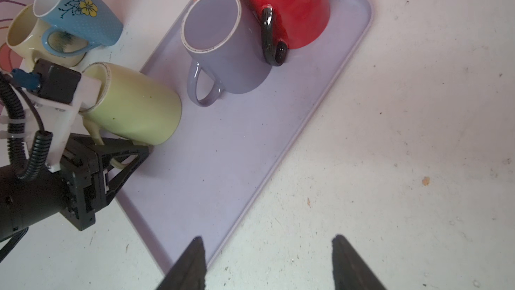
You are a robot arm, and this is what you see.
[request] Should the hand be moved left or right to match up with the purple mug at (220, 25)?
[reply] Left.
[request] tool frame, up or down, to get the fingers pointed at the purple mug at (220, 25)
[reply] Up.
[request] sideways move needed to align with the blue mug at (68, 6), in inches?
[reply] Left 11.5 inches.
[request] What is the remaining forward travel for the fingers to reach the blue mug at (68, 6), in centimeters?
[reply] 32.8 centimeters.
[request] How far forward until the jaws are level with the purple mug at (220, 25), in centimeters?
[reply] 19.3 centimeters.
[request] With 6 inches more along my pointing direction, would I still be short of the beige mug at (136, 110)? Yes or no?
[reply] Yes.
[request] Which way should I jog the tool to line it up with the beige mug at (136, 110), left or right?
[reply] Left.
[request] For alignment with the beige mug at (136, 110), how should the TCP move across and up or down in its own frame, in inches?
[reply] Left 5.9 inches, down 1.4 inches.
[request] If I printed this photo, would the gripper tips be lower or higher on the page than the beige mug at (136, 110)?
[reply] Lower.
